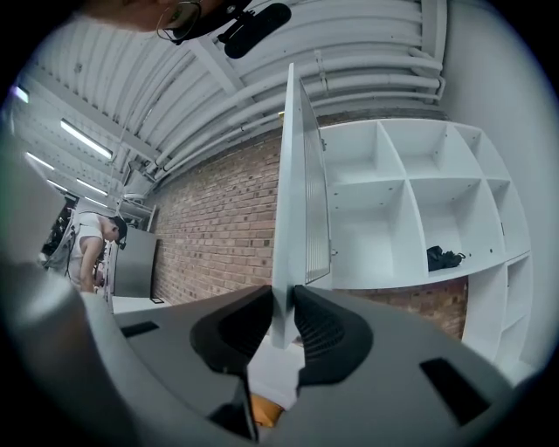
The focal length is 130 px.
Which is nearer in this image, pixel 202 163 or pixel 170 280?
pixel 170 280

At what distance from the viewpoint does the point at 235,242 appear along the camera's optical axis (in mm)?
902

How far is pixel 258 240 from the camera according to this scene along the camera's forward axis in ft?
2.727

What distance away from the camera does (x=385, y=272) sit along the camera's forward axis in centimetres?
45.1

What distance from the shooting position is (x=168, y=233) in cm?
137.9

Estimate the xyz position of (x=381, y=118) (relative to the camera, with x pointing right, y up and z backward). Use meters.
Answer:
(0.806, 0.835, -0.771)

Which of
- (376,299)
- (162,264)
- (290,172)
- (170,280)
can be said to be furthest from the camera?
(162,264)

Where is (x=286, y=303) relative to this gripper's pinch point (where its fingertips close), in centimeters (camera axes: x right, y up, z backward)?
(1.1, -1.8, 0.4)

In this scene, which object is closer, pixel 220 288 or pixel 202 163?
pixel 220 288

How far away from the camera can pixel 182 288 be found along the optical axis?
0.990m

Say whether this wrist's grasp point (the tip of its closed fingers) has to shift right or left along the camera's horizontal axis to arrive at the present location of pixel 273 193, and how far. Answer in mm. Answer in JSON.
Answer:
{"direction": "left", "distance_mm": 54}

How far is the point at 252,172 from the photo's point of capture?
1.062 meters

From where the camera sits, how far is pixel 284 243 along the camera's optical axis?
0.112 meters

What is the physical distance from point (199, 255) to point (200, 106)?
5.537ft

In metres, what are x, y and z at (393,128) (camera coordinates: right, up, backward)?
(0.511, 0.422, -0.429)

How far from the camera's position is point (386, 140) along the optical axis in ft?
1.308

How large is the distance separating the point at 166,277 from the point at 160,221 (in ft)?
3.165

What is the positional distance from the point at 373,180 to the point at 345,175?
30.6 centimetres

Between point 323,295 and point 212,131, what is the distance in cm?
161.3

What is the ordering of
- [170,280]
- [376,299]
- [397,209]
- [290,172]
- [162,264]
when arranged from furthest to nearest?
[162,264]
[170,280]
[376,299]
[397,209]
[290,172]

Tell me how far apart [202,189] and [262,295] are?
1556 mm

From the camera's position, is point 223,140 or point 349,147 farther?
point 223,140

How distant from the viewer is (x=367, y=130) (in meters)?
0.477

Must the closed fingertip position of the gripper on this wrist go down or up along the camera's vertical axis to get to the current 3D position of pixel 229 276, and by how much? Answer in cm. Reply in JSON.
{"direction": "down", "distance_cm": 33.4}

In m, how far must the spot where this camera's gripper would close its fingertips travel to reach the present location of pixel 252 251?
0.755

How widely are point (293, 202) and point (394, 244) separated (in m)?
0.566

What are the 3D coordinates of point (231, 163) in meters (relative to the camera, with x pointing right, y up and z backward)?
(-0.528, 0.579, -1.246)
